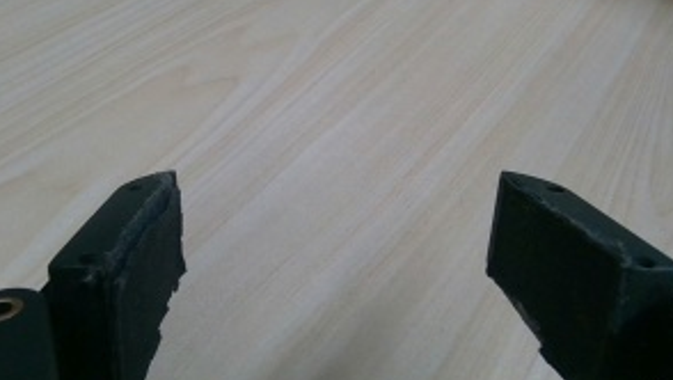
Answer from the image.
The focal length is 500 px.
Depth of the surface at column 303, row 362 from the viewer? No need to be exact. 149mm.
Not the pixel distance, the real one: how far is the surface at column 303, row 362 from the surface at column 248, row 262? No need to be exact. 37mm.
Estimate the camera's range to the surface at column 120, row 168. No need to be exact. 180mm.
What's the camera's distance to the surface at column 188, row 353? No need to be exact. 145mm.
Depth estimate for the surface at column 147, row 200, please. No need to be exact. 85mm.
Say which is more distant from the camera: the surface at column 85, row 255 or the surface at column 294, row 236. The surface at column 294, row 236.
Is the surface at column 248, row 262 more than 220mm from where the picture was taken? No.
